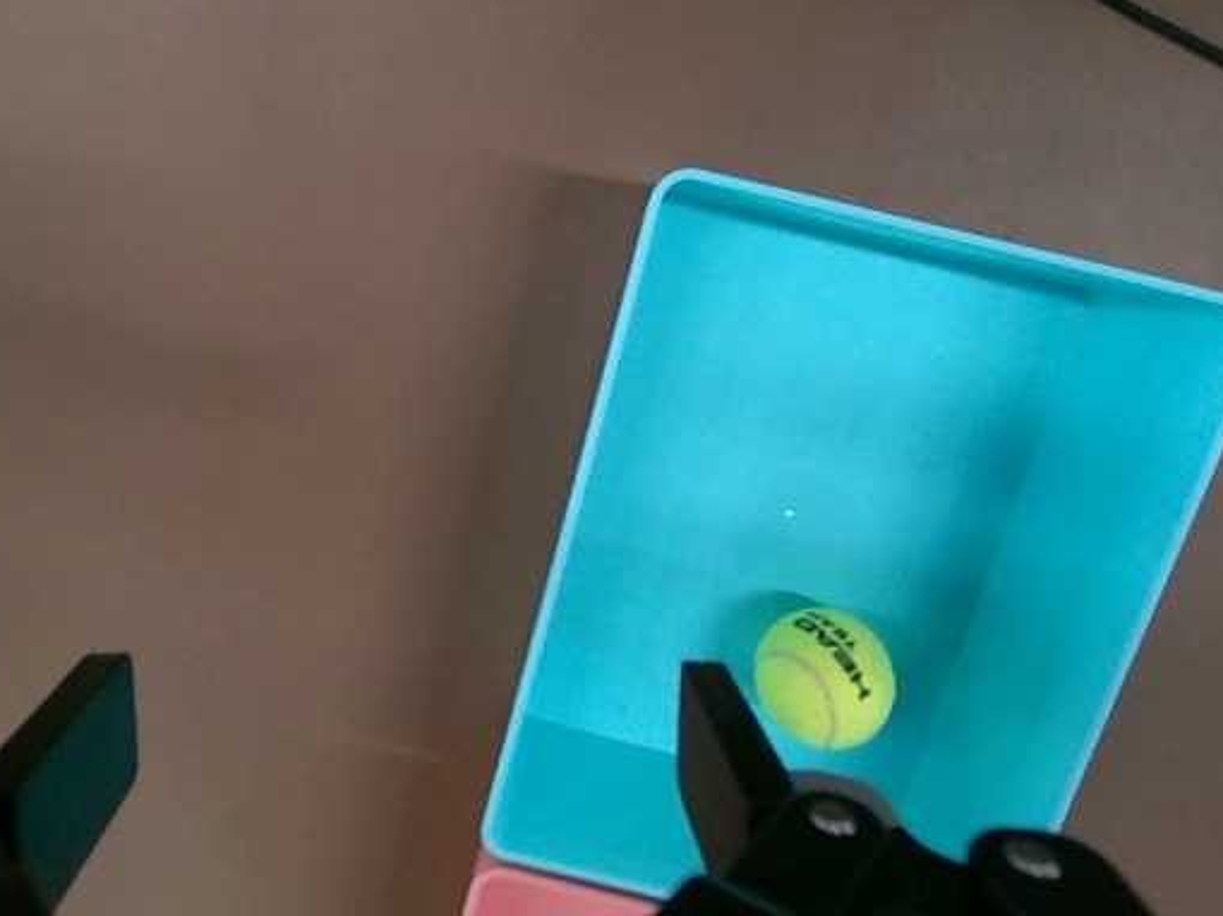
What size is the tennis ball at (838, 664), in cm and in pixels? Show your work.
Physical size ≈ 6.4 cm
Endpoints: (778, 725), (872, 632)
Size in pixels = sqrt((872 - 778)^2 + (725 - 632)^2) = 132 px
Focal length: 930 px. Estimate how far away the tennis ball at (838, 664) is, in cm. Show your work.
Depth = focal length * physical size / size in pixels = 930 * 6.4 / 132 = 45.1 cm
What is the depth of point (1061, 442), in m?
0.45
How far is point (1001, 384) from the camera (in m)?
0.46
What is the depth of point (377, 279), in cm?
47.3
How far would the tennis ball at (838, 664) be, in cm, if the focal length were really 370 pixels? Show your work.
Depth = focal length * physical size / size in pixels = 370 * 6.4 / 132 = 17.9 cm
